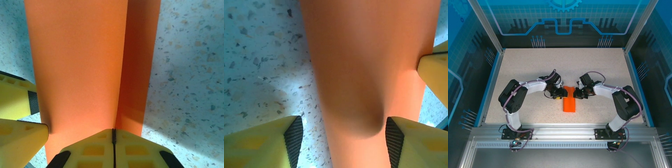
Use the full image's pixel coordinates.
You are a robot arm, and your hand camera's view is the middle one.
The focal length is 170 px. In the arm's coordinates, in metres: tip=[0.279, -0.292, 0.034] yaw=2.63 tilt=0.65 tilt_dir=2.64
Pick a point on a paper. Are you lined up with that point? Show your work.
Paper: at (368, 34)
Where the gripper would land if lowered straight down: (343, 124)
Error right in the picture ~ 0.009 m
Error up in the picture ~ 0.050 m
Picture right, in the arm's axes = (cos(yaw), sin(yaw)) = (cos(2.63), sin(2.63)) = (-0.872, 0.490)
Picture up, in the arm's axes = (-sin(yaw), cos(yaw)) = (-0.490, -0.872)
Move = error right * picture right + error up * picture up = 0.009 * (-0.872, 0.490) + 0.050 * (-0.490, -0.872) = (-0.032, -0.039) m
Target = tip + move = (0.279, -0.292) + (-0.032, -0.039) = (0.247, -0.331) m
Length of the move = sqrt((-0.032)**2 + (-0.039)**2) = 0.050 m
Lined up (within 0.02 m)? 0.050 >= 0.02, so no
